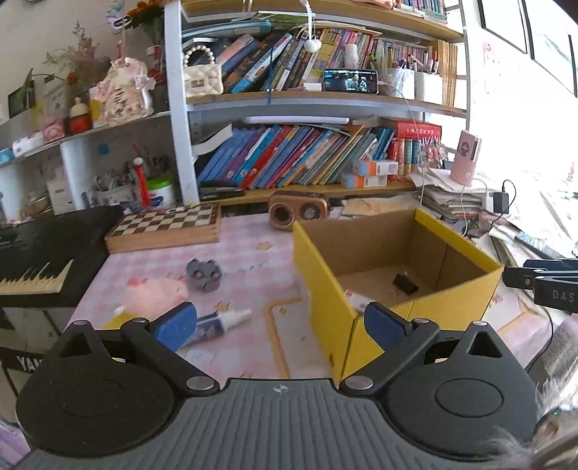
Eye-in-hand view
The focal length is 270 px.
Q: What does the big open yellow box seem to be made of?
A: It seems to be made of cardboard.
Q: Is the point at pixel <203, 274> nearer to the point the photo was taken from than the pink plush pig at pixel <154, 293>?
A: Nope
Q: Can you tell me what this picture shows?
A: A cluttered room with shelves full of books, a patterned cloth holding assorted objects and an open yellow box, and two black gripper fingers in the foreground.
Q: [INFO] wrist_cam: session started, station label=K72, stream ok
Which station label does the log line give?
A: The log line gives the station label K72.
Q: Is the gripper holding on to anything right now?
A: No, it looks empty.
